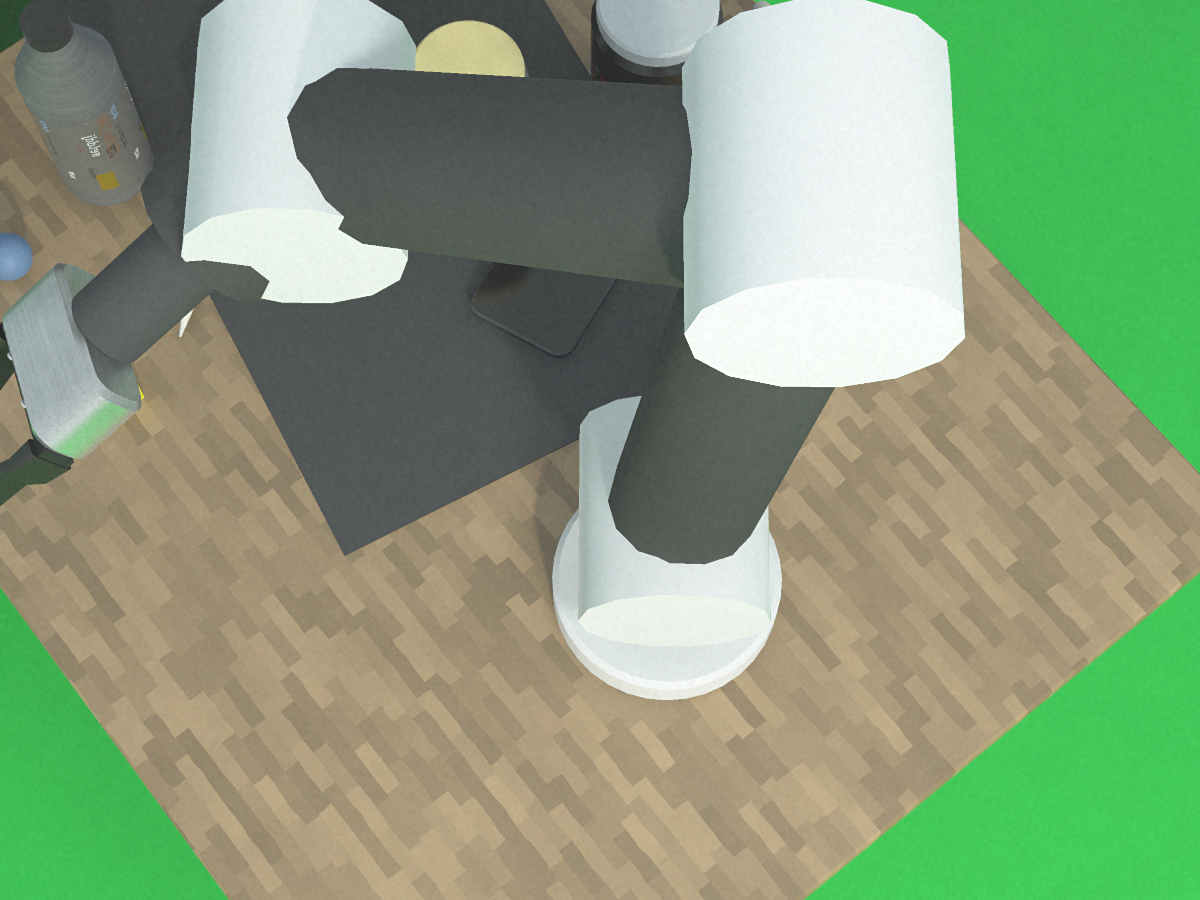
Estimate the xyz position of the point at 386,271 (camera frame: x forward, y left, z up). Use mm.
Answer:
(1075, 105, 88)

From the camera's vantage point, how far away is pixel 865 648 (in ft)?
4.532

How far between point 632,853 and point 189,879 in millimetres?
946

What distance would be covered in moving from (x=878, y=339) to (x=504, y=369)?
612 mm

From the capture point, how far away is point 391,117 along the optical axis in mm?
983

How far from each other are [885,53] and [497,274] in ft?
2.113

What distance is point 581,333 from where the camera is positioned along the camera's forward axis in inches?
56.86

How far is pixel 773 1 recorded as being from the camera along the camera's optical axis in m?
2.511

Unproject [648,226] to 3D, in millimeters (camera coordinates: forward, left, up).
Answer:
(884, -20, 90)

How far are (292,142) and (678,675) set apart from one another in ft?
1.527

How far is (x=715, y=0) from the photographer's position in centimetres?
141.2

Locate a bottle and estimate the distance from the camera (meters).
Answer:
(81, 106), 1.360 meters

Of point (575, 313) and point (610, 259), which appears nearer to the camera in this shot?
point (610, 259)

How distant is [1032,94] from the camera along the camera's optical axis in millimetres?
2472

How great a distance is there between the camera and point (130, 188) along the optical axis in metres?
1.473

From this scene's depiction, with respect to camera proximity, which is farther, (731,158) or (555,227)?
(555,227)

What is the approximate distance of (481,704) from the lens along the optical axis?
1.367 m
